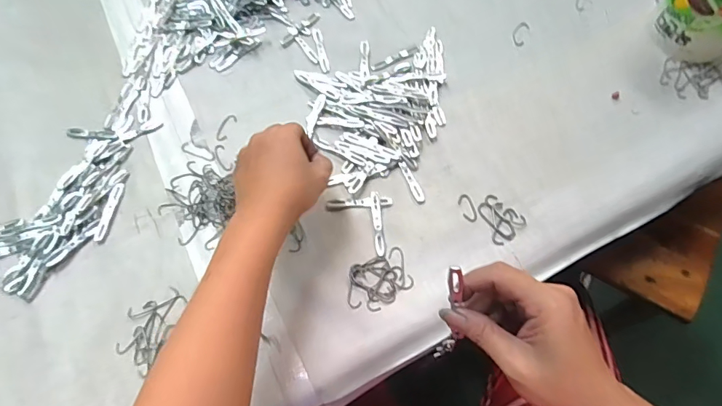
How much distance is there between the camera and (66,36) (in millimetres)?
597

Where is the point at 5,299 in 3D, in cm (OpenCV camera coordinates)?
(-35.7, 9.7, 44.8)

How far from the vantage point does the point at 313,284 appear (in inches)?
17.42

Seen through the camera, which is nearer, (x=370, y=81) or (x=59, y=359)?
(x=59, y=359)

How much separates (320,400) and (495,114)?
36.5 cm

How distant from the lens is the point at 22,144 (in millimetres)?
523

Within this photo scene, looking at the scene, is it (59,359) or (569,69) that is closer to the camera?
(59,359)

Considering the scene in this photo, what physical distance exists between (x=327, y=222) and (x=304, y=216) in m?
0.03

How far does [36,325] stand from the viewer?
0.44 meters

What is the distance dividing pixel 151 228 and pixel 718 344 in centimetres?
145.0

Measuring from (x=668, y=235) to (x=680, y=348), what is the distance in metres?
0.88

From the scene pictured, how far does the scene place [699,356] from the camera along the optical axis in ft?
4.06

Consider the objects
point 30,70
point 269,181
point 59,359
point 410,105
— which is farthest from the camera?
point 30,70

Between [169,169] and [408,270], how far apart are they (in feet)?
0.95

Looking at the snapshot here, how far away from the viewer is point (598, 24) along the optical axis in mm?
579

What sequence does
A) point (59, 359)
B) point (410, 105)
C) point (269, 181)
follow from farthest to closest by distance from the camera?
point (410, 105), point (59, 359), point (269, 181)

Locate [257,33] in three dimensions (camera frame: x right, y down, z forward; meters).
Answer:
(-0.135, -0.220, 0.579)

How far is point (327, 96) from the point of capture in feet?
1.75

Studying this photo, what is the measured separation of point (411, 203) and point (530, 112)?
190 millimetres

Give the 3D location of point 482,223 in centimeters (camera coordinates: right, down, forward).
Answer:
(12.7, 2.2, 46.6)

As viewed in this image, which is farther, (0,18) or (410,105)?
(0,18)

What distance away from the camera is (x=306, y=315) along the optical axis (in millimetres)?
430

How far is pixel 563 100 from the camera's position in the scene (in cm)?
53.8
